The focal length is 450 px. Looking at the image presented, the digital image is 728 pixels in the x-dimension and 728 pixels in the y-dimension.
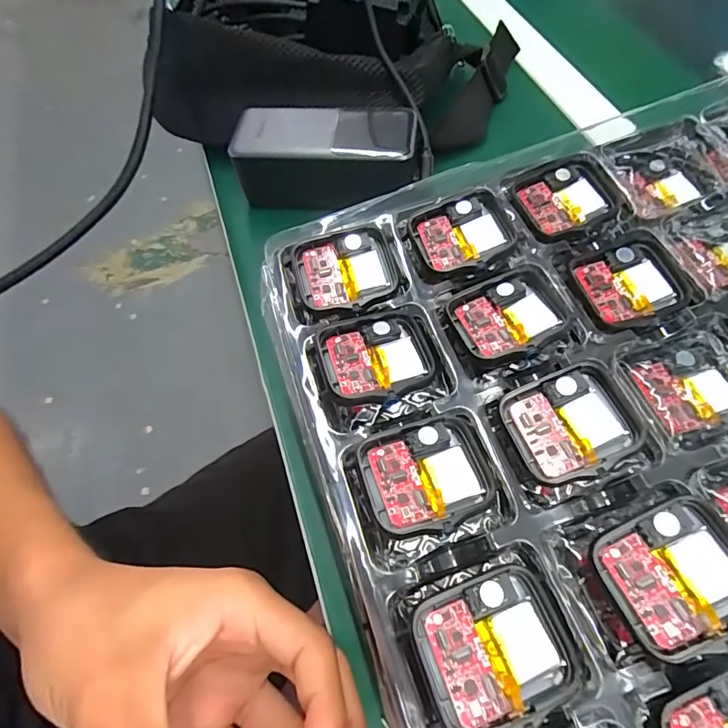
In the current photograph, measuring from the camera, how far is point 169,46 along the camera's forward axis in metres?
0.340

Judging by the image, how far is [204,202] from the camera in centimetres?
128.9

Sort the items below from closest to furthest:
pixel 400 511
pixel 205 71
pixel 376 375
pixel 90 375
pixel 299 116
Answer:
pixel 400 511 < pixel 376 375 < pixel 299 116 < pixel 205 71 < pixel 90 375

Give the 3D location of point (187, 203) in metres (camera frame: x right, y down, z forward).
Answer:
(-0.509, -0.467, 1.324)

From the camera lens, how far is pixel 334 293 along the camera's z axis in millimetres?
195

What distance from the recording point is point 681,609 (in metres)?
0.132

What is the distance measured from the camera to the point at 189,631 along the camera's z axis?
7.07 inches

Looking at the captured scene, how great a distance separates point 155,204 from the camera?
1356 mm

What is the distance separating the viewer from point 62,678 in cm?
16.2

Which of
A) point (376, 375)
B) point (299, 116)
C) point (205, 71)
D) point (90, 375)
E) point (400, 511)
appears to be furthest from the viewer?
point (90, 375)

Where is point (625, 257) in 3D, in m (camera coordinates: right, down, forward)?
(0.114, -0.047, 0.193)

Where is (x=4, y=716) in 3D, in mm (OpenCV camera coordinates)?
(-203, 199, 266)

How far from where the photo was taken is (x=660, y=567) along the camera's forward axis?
0.138m

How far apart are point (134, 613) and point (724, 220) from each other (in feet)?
1.004

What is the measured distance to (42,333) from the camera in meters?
1.092

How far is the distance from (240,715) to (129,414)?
3.159 ft

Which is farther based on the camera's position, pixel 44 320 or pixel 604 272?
pixel 44 320

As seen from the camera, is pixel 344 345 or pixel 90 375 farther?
pixel 90 375

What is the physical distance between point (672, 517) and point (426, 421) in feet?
0.276

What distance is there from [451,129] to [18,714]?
19.23 inches

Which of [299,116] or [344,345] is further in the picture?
[299,116]

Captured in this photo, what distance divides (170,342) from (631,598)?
1.141m
